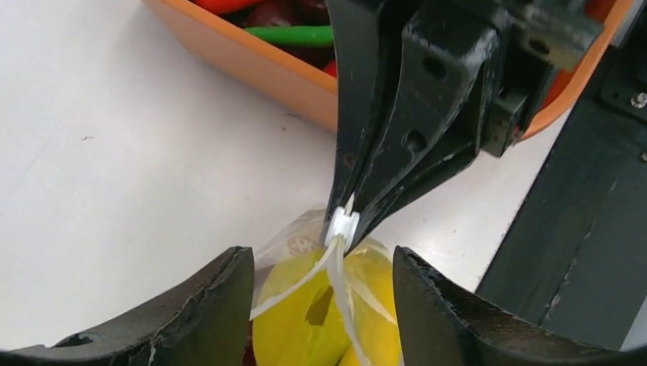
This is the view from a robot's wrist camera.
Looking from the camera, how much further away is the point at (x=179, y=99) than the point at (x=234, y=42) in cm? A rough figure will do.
Close to 17 centimeters.
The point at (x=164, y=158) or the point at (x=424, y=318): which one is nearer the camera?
Going with the point at (x=424, y=318).
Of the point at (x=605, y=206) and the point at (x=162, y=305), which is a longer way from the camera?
The point at (x=605, y=206) is the farther one.
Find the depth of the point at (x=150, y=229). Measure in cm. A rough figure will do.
Maybe 43 centimeters.
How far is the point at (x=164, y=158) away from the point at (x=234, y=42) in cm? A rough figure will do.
Somewhere around 19 centimeters.
